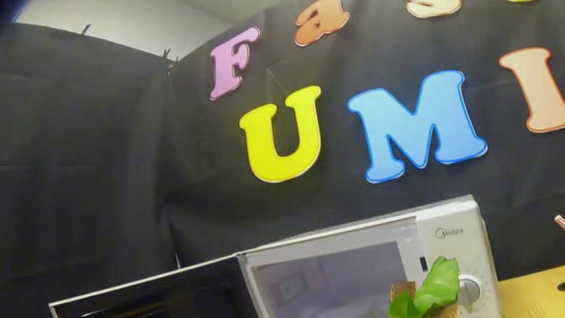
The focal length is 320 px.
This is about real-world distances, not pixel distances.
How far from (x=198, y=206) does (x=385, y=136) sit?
75.2 centimetres

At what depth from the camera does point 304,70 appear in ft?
3.492

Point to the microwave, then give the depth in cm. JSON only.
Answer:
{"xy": [373, 284], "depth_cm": 61.3}

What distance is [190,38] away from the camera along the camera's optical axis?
218.1 cm

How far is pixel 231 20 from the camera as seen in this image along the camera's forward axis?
7.889ft

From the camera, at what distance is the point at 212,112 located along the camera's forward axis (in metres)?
1.267

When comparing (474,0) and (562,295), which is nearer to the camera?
(562,295)

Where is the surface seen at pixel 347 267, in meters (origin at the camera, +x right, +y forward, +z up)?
(0.132, 0.646, -0.266)

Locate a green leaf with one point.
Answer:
(428, 291)

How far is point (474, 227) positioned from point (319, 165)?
660mm

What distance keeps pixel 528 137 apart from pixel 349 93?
1.727 feet

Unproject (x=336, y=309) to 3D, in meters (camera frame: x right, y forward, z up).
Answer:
(0.096, 0.615, -0.366)

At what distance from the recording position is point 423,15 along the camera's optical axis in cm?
86.3

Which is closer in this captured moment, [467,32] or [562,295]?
[562,295]

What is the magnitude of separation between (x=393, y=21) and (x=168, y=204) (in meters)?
1.125

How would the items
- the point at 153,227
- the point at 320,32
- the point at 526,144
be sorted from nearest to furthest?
1. the point at 526,144
2. the point at 320,32
3. the point at 153,227

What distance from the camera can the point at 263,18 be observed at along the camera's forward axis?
127.3 cm

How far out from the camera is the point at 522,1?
0.690 metres

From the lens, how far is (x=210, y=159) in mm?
1214
